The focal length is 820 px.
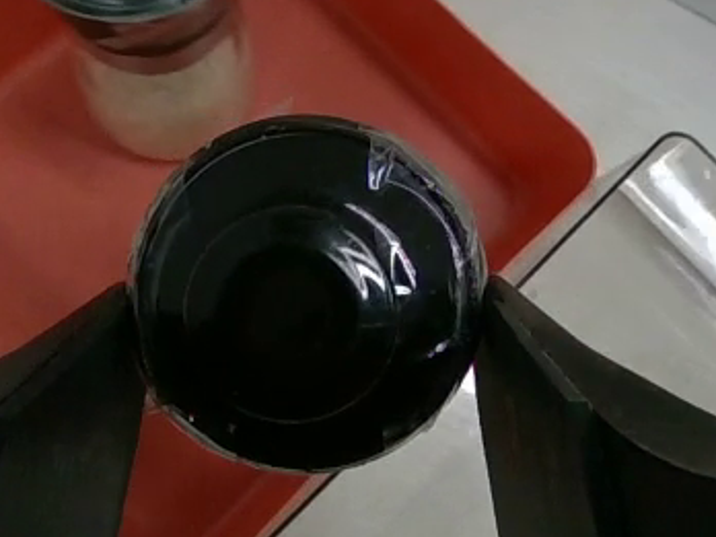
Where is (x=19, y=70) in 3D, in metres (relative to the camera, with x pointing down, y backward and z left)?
(-0.074, -0.296, 0.127)

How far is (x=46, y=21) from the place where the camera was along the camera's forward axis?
11.24 inches

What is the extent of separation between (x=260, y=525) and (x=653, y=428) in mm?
176

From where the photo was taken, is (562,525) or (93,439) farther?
(93,439)

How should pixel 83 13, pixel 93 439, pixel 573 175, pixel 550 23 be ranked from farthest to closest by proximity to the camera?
pixel 550 23
pixel 573 175
pixel 83 13
pixel 93 439

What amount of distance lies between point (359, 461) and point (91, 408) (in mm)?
40

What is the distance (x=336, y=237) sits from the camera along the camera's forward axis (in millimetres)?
123

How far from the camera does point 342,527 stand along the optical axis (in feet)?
0.959

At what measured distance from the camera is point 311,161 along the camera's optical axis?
12.5 cm

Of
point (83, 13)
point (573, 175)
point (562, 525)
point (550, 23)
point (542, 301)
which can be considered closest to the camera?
point (562, 525)

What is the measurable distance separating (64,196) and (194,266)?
0.623 feet

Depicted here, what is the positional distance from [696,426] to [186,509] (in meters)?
0.234

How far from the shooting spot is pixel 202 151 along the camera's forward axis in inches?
5.02

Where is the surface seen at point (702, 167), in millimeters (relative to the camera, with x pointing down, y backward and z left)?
(-41, -332, -141)

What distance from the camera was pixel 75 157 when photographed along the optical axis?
11.68 inches

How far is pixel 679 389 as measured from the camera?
1.032 feet

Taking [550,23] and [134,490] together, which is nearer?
[134,490]

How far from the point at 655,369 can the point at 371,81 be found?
0.155 meters

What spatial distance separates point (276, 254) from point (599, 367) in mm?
49

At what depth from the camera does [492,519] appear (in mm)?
297

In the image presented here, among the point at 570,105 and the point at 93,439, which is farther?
the point at 570,105

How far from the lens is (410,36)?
296mm

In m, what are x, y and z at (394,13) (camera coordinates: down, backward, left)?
(-0.094, -0.292, -0.013)
